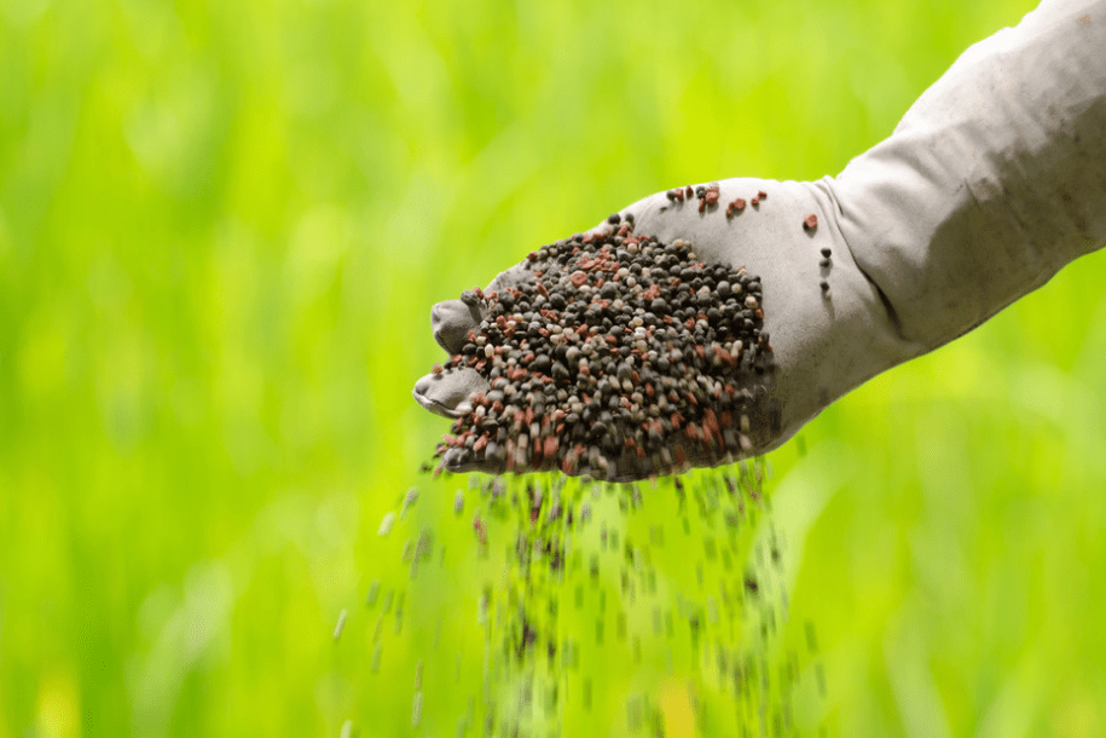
the pile of fertilizer granule - width (inches) = 3.5
the pile of fertilizer granule range from camera (inches) = 17.5
